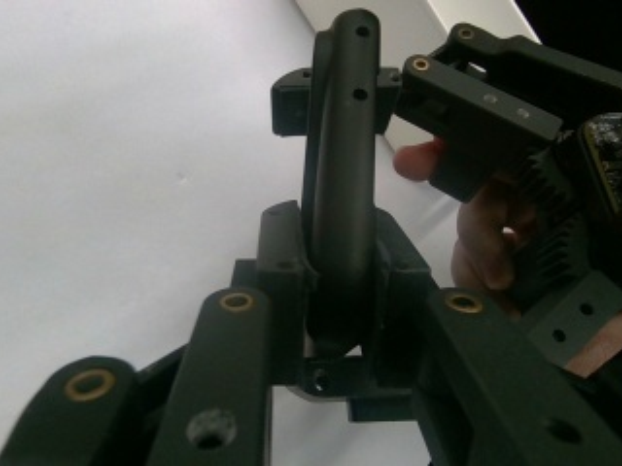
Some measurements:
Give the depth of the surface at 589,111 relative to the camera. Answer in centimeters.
14.4 cm
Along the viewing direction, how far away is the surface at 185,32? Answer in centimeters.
28.0 cm
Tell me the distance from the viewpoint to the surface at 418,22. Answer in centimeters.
27.3 cm
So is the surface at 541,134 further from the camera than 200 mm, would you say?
Nope
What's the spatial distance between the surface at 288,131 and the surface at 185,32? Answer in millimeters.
186 mm
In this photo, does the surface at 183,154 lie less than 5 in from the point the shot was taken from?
Nope
